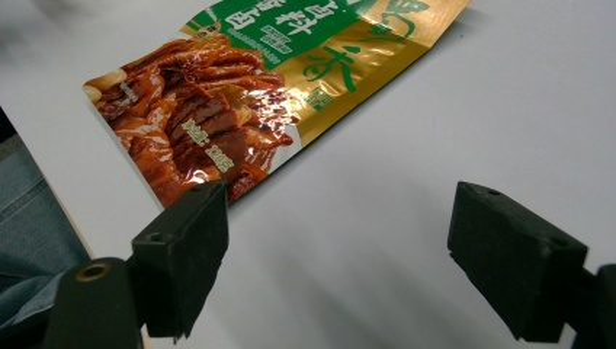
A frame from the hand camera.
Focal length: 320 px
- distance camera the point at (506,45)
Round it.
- Roughly 0.19 m
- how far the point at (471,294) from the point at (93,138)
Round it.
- Roughly 0.23 m
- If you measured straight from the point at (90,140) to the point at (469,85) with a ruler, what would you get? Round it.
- Roughly 0.24 m
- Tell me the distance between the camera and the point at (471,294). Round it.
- Roughly 0.12 m
